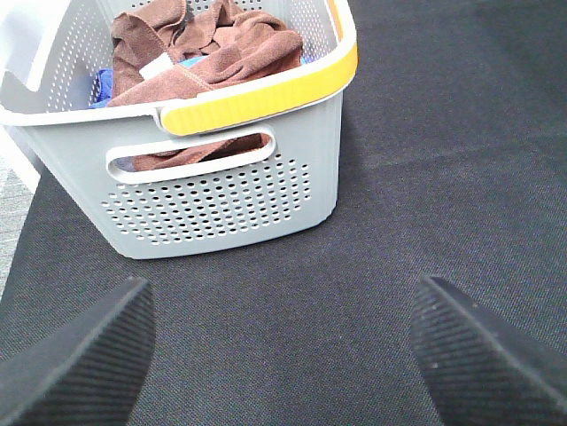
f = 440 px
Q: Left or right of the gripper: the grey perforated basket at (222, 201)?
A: left
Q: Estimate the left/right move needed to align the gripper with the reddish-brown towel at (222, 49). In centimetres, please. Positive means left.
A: +5.5
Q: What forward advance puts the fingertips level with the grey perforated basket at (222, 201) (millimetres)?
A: 241
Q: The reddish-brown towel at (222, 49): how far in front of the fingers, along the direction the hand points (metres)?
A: 0.372
